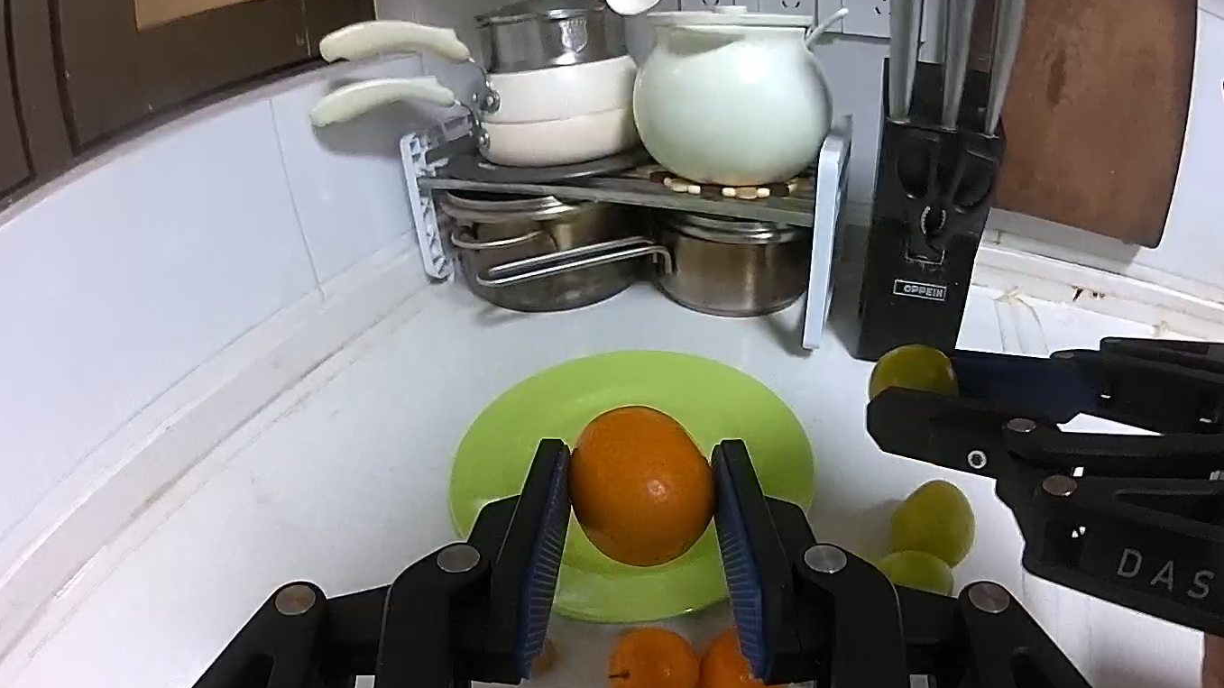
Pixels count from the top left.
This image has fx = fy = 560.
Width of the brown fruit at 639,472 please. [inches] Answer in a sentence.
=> The brown fruit at 639,472 measures 1.1 in across.
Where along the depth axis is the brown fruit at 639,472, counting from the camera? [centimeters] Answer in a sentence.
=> In camera coordinates, the brown fruit at 639,472 has a depth of 10.5 cm.
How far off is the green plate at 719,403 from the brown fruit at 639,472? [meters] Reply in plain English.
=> Straight-line distance, the brown fruit at 639,472 to the green plate at 719,403: 0.282 m.
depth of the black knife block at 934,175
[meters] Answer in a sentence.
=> Relative to the camera, the black knife block at 934,175 sits at a depth of 0.320 m.
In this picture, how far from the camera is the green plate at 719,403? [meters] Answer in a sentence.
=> Relative to the camera, the green plate at 719,403 sits at a depth of 0.380 m.
